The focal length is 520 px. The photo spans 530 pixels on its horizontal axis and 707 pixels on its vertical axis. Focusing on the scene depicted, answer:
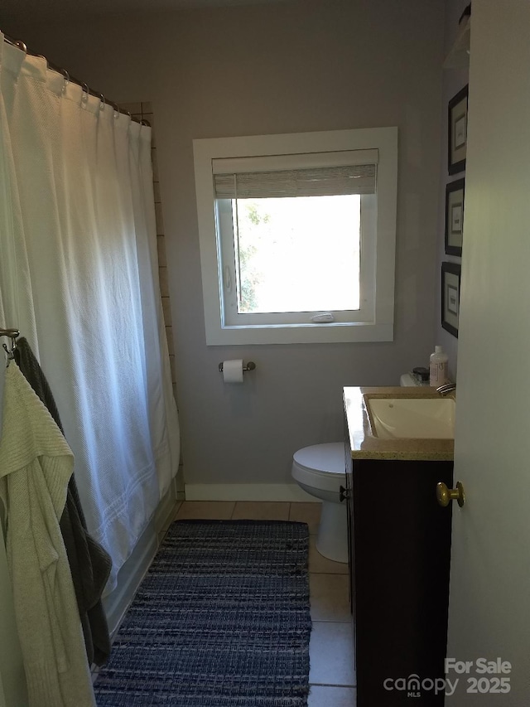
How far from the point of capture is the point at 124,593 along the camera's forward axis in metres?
2.18

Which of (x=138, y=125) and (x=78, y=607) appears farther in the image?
(x=138, y=125)

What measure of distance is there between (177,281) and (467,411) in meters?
1.92

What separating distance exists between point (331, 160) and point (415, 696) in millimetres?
2158

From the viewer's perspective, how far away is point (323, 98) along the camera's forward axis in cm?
246

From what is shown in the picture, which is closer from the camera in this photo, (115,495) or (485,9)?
(485,9)

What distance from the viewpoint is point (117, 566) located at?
77.4 inches

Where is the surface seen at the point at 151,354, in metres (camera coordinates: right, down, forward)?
(-0.55, 0.00, 2.52)

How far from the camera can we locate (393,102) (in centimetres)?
242

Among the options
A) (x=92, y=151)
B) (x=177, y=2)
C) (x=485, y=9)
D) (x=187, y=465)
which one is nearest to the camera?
(x=485, y=9)

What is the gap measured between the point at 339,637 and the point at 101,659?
88cm

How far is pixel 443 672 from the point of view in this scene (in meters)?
1.52

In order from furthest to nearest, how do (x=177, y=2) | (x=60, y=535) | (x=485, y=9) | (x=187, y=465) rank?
(x=187, y=465), (x=177, y=2), (x=60, y=535), (x=485, y=9)

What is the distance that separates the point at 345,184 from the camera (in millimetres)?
2525

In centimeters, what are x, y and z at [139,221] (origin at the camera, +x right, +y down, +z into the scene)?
(-58, -61, 242)

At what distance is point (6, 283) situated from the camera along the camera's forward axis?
1.34m

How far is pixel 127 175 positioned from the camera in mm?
2295

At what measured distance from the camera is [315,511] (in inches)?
112

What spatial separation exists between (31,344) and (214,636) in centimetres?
133

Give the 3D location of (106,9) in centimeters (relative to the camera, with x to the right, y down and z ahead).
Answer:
(-73, -159, 241)

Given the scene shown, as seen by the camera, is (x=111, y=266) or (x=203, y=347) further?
(x=203, y=347)

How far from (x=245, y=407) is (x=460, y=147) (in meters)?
1.62

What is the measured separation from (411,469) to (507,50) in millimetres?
995
